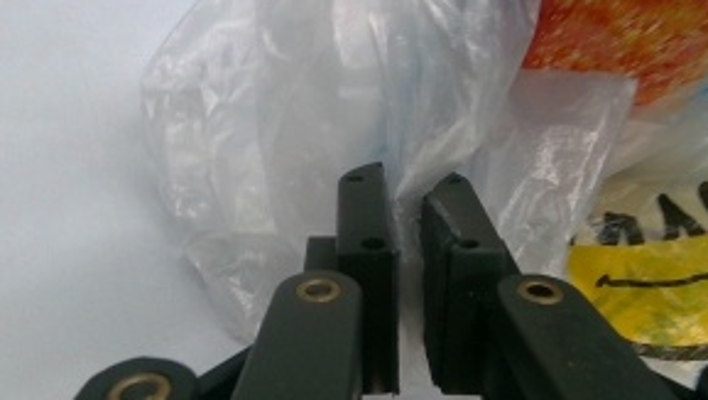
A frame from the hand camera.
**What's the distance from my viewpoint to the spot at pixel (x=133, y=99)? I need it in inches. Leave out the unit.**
7.7

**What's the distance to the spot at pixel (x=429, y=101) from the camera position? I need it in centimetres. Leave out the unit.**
11.1

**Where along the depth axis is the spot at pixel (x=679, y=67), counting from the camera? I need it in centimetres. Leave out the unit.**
14.8

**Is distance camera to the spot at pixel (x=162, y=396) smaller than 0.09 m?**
yes

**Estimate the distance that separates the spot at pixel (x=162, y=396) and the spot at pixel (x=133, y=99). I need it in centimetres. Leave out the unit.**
15.9

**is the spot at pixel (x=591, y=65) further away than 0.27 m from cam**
no

